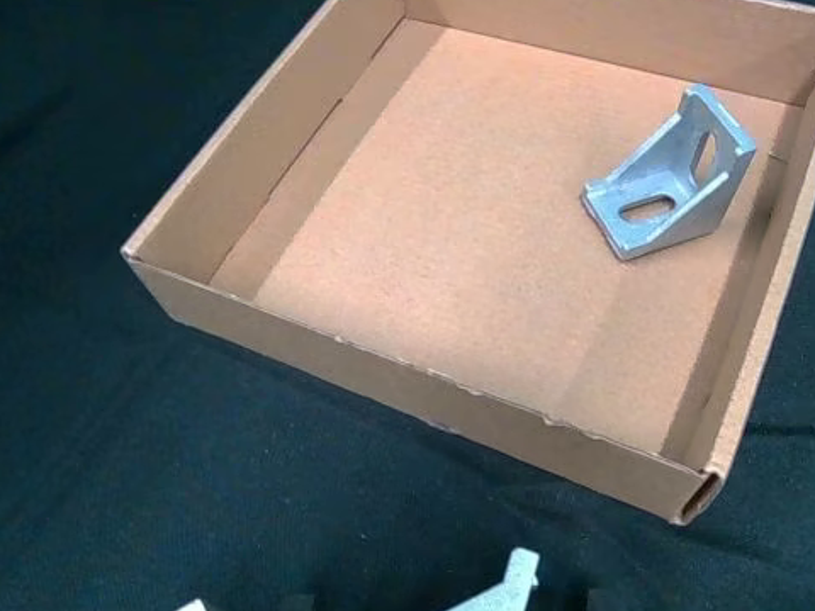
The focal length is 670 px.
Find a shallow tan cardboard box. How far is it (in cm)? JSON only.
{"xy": [377, 228], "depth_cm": 26.9}
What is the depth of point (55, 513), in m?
0.225
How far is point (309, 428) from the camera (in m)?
0.230
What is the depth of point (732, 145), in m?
0.217
